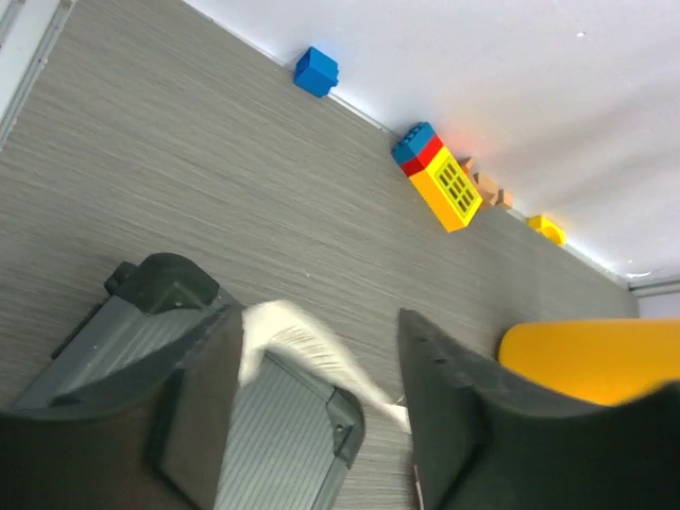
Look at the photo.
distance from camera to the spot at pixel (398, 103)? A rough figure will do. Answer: 59 centimeters
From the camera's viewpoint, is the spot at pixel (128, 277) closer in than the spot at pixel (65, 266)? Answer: yep
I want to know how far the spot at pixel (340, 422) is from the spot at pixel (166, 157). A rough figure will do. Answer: 27 centimeters
